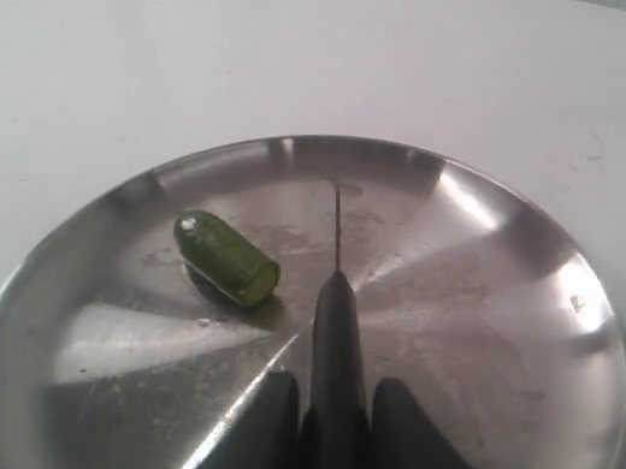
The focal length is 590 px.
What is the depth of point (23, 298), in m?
0.263
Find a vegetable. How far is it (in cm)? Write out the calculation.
Position in the image: (226, 255)
Edge pixels: (175, 221), (271, 296)
Size in pixels = √((271 - 175)² + (296 - 221)²) = 122 px
True size ≈ 5.6 cm
Depth = focal length × true size / size in pixels = 590 × 5.6 / 122 = 27.1 cm
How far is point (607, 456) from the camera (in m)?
0.208
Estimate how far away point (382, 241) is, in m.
0.292
